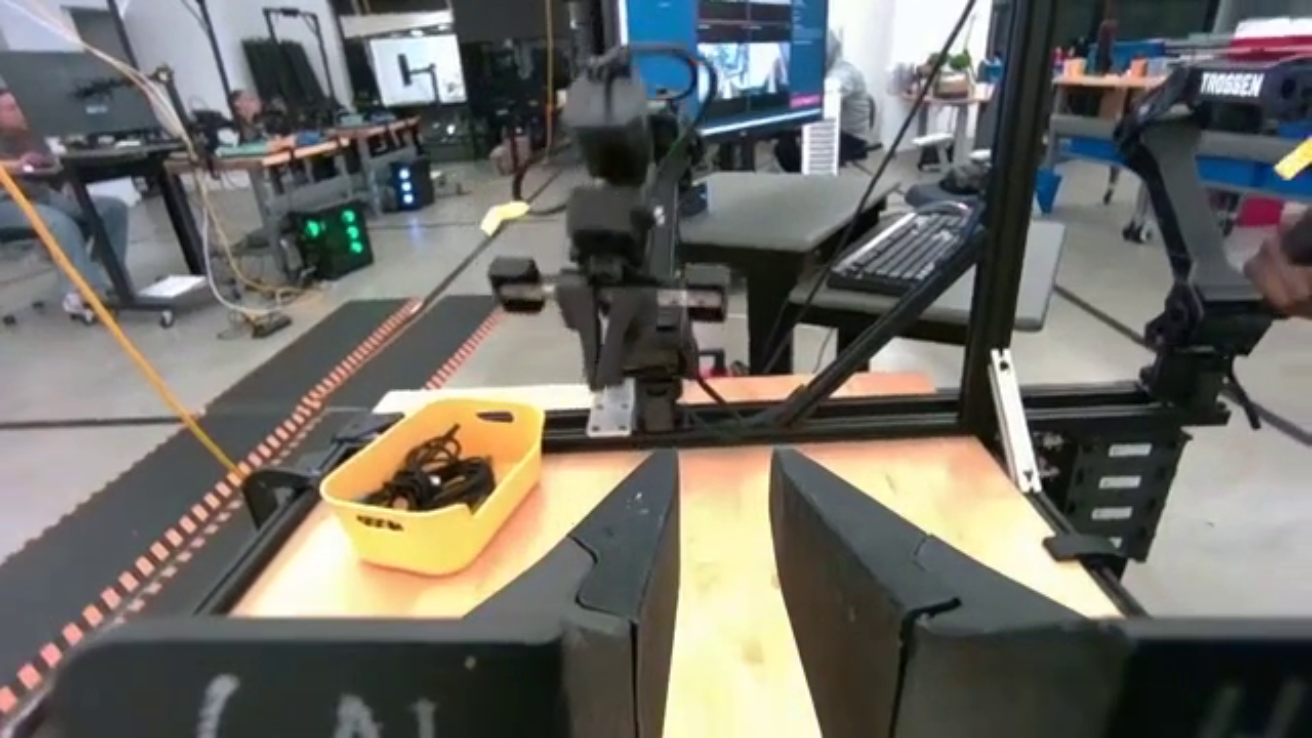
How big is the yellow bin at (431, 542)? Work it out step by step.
True size ≈ 21.9 cm
Opposite edges: (357, 551), (540, 410)
Size in pixels = √((540 - 357)² + (551 - 410)²) = 231 px
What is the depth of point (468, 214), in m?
5.643
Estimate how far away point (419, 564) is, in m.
0.570
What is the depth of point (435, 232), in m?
5.289
